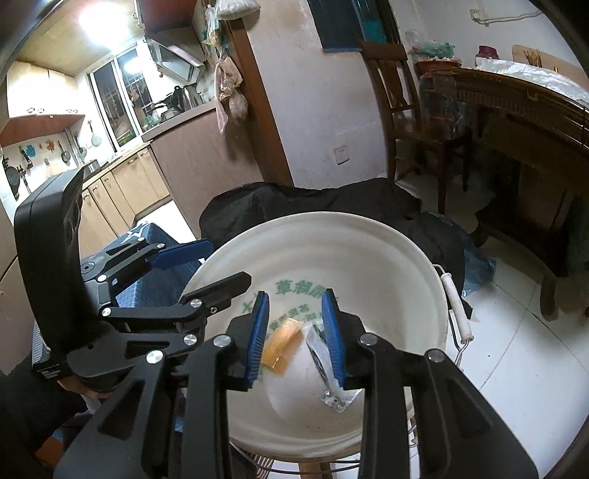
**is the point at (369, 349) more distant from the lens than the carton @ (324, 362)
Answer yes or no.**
No.

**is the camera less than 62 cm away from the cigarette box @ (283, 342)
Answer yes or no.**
Yes.

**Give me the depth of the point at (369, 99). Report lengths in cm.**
About 101.4 cm.

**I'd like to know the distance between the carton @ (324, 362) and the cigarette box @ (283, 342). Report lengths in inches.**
About 2.8 in.

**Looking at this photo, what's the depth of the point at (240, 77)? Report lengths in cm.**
About 72.9 cm.

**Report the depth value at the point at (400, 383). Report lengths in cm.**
About 5.5 cm.

